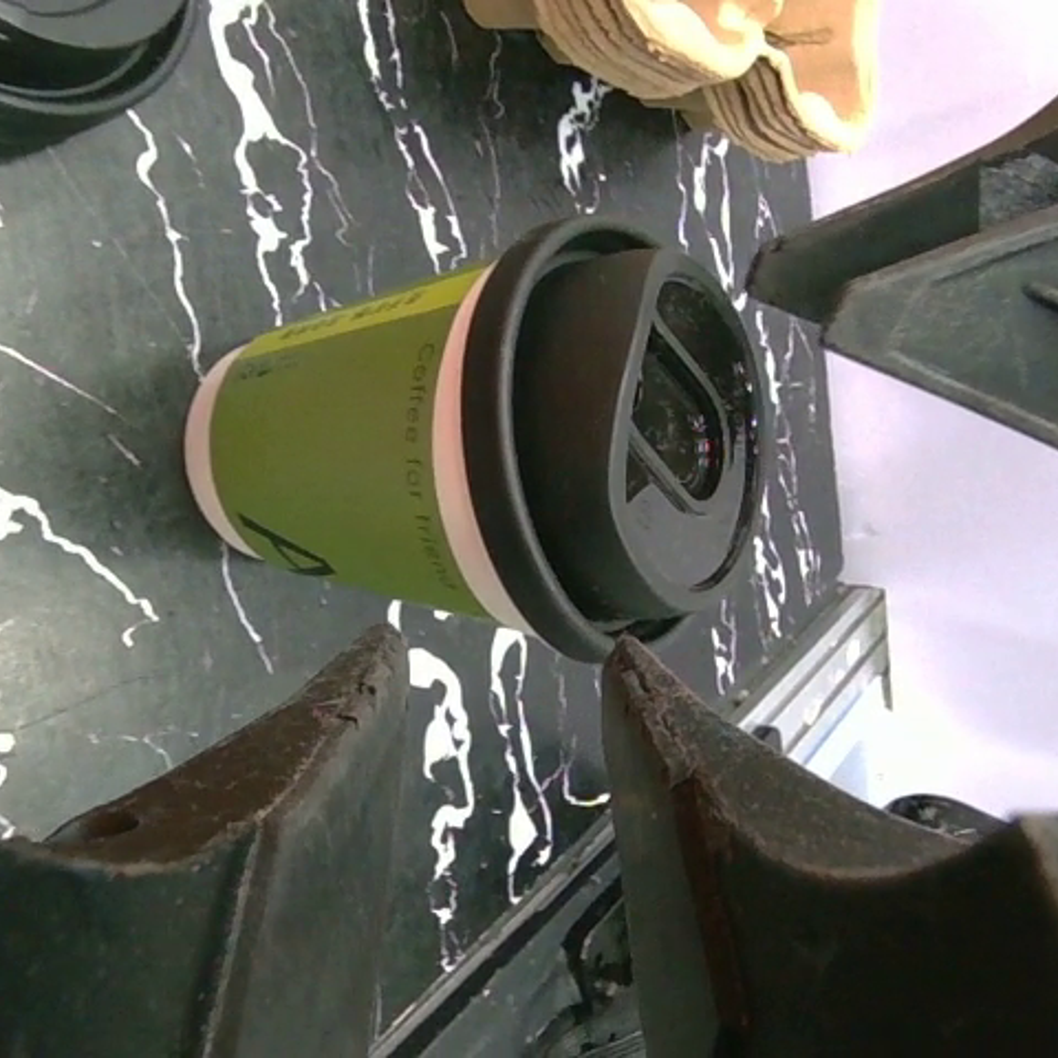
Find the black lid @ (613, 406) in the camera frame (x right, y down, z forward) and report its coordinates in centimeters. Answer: 1.6, -2.2, 15.9
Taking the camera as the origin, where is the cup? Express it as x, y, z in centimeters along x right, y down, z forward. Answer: -0.8, -1.6, 16.6
